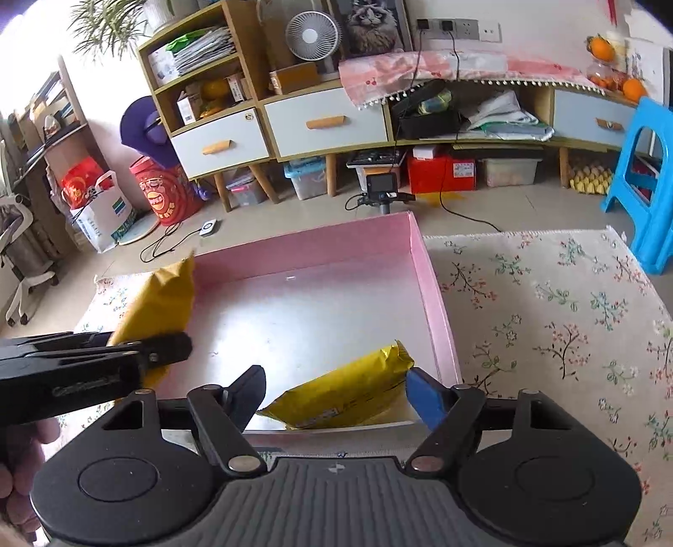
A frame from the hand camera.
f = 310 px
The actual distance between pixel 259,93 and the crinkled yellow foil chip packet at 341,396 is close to 1.001 metres.
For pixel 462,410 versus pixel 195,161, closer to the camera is pixel 462,410.
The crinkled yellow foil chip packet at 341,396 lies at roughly 0.154 metres from the camera.
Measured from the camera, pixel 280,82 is 0.774 metres away.
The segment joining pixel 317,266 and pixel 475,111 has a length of 0.848 metres.
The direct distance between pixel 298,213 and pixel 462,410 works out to 1.059 metres.
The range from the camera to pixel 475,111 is 0.783 metres.
